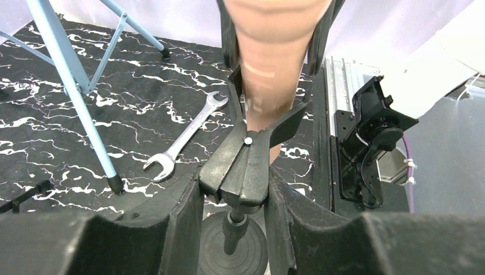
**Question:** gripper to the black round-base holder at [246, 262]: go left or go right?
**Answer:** right

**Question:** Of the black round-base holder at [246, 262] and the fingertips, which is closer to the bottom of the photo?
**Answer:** the black round-base holder at [246, 262]

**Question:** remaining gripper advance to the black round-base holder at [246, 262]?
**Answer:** 0.006m

